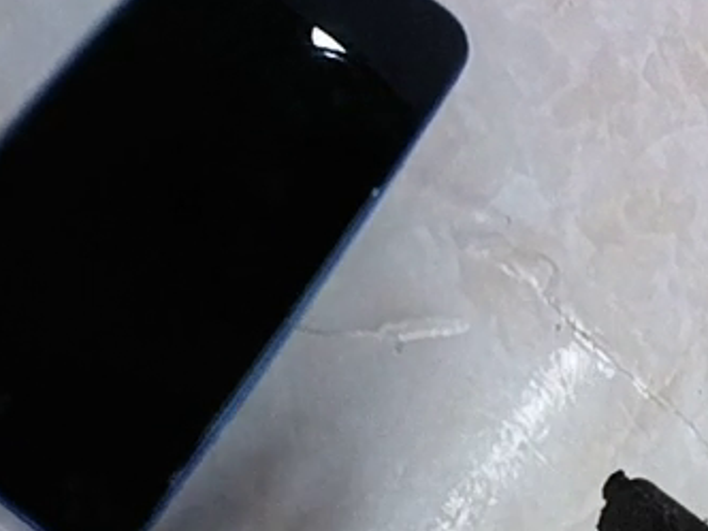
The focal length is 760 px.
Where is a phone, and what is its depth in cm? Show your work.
Location: (103, 291)
Edge pixels: (22, 114), (298, 311)
Apparent size = √((298 - 22)² + (311 - 114)²) = 339 px
Real size ≈ 7.3 cm
Depth = focal length × real size / apparent size = 760 × 7.3 / 339 = 16.4 cm
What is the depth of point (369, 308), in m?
0.160
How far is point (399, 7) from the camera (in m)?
0.188
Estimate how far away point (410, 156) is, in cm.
17.5
